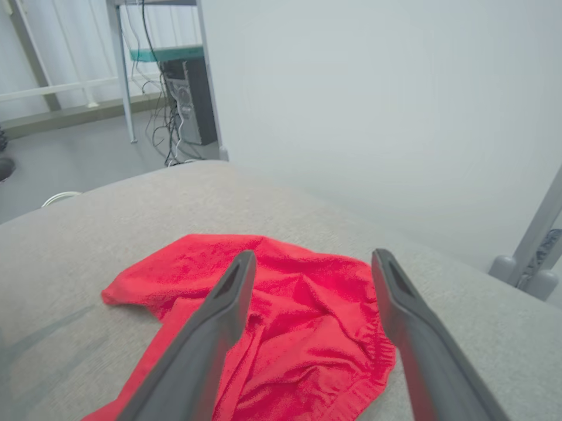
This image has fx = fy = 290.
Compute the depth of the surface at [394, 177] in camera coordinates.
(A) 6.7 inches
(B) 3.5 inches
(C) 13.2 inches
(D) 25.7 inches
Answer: D
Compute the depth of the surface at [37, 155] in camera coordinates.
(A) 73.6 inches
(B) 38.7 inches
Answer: A
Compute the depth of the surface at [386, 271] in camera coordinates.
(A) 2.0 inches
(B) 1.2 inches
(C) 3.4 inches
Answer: C
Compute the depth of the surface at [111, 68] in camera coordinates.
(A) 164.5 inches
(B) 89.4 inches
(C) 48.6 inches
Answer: B
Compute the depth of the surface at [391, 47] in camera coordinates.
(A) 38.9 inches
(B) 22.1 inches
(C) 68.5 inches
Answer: B
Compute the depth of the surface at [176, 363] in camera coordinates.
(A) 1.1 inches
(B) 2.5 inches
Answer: B
